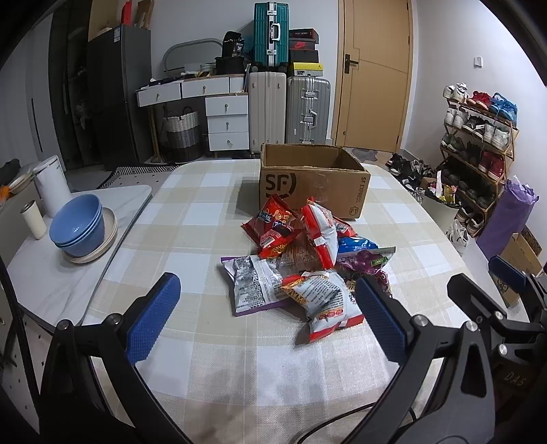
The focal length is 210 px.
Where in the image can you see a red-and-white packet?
(328, 304)

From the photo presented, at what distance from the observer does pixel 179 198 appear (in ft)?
1.605

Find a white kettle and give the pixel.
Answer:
[51,184]

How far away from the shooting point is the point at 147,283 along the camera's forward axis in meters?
0.287

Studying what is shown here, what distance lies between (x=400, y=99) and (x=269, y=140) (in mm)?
1927

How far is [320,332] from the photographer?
211mm

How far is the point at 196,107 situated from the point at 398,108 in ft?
8.226

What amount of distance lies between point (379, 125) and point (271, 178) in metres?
2.676

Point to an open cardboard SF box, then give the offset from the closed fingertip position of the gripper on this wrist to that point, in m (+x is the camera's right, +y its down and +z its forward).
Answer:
(313,179), offset (0.080, -0.101, 0.245)

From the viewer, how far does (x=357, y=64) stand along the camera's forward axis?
184.4 centimetres

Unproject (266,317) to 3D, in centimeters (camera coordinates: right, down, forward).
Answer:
(-0.5, 13.5, 25.8)

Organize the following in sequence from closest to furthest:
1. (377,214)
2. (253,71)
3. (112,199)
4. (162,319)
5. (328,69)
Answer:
1. (162,319)
2. (377,214)
3. (112,199)
4. (253,71)
5. (328,69)

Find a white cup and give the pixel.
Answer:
(32, 219)

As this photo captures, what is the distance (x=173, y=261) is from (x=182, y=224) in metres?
0.102

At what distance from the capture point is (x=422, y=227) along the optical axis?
0.411 meters

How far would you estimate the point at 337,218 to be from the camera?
0.399 m

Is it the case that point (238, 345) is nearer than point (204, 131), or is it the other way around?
point (238, 345)

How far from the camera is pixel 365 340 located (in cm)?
22.1

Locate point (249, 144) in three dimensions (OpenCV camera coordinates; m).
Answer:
(-0.193, -0.686, 1.952)

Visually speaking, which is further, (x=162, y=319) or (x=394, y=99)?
(x=394, y=99)

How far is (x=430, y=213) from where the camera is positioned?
1003 mm
